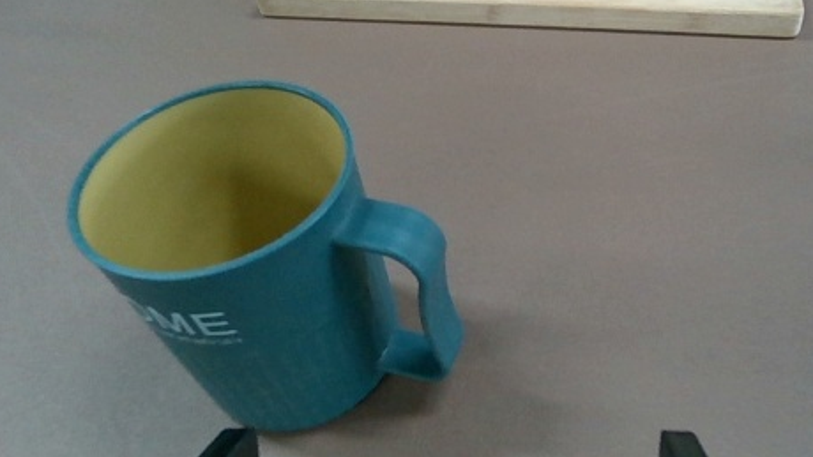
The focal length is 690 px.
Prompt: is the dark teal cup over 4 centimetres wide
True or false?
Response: True

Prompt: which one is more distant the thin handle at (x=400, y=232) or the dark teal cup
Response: The dark teal cup

